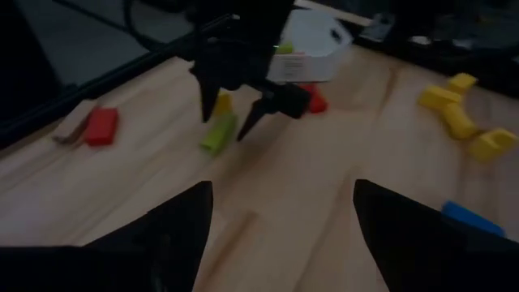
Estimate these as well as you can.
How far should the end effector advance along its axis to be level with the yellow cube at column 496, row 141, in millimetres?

278

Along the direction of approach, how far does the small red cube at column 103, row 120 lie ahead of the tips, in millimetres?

254

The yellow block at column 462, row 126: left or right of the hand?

right

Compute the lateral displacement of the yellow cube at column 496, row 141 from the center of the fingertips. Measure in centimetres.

right by 34.5

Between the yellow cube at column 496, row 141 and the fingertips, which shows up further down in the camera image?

the fingertips

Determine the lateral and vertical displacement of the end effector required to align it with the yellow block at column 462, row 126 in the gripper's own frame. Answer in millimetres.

right by 307, then down by 51

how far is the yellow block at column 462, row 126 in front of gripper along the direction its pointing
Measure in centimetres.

30.3

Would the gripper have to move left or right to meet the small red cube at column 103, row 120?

left

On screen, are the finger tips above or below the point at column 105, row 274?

above

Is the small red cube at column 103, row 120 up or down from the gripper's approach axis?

down

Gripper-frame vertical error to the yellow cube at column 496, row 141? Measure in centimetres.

down by 6.9

